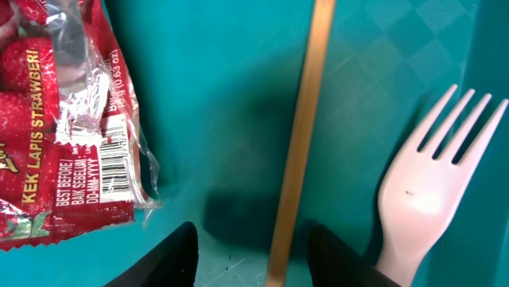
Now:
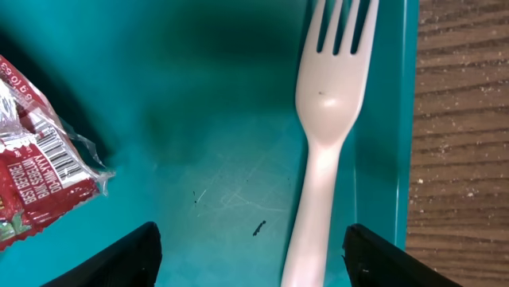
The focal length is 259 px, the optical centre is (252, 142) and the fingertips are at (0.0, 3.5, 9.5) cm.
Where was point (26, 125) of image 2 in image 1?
[102, 126]
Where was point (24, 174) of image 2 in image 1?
[70, 174]
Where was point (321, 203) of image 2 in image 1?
out of view
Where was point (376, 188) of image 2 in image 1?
out of view
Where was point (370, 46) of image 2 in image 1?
[475, 162]
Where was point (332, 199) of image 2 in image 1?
out of view
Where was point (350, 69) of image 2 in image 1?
[447, 179]
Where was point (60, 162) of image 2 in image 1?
[110, 173]
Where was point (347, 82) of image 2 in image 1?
[441, 191]
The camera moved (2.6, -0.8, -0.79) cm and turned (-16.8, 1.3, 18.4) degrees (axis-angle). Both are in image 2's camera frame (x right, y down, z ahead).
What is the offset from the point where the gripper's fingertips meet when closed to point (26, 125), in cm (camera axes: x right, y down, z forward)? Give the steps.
In image 1: (102, 126)
Lens distortion: small
With the camera's turn undone = (102, 126) rotated by (16.8, -1.3, -18.4) degrees = (79, 100)
Shift in x = 79 - 26 = 53 px
Pixels from centre = 79 - 252 = -173 px
Depth = (focal length * move right - pixels from centre * move ahead) / shift = (259 * 2.6 - (-173) * (-0.79)) / 53 = (673.4 - 136.67) / 53 = 536.73 / 53 = 10.1 cm
Right of the camera = (x - centre x) * depth / focal length = (26 - 252) * 10.1 / 259 = -8.8 cm
Down from the camera = (y - centre y) * depth / focal length = (125 - 142) * 10.1 / 259 = -0.7 cm
From the fingertips = (right, down, depth) - fingertips = (-8.8, -0.7, 10.1) - (0.0, 3.5, 9.5) = (-8.8, -4.2, 0.6) cm
Between the fingers? no
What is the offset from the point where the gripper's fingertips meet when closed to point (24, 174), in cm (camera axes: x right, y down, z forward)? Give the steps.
In image 1: (70, 174)
Lens distortion: small
With the camera's turn undone = (70, 174) rotated by (16.8, -1.3, -18.4) degrees = (73, 155)
Shift in x = 73 - 24 = 49 px
Pixels from centre = 73 - 252 = -179 px
Depth = (focal length * move right - pixels from centre * move ahead) / shift = (259 * 2.6 - (-179) * (-0.79)) / 49 = (673.4 - 141.41) / 49 = 531.99 / 49 = 10.9 cm
Right of the camera = (x - centre x) * depth / focal length = (24 - 252) * 10.9 / 259 = -9.6 cm
Down from the camera = (y - centre y) * depth / focal length = (174 - 142) * 10.9 / 259 = 1.3 cm
From the fingertips = (right, down, depth) - fingertips = (-9.6, 1.3, 10.9) - (0.0, 3.5, 9.5) = (-9.6, -2.2, 1.4) cm
Between the fingers? no
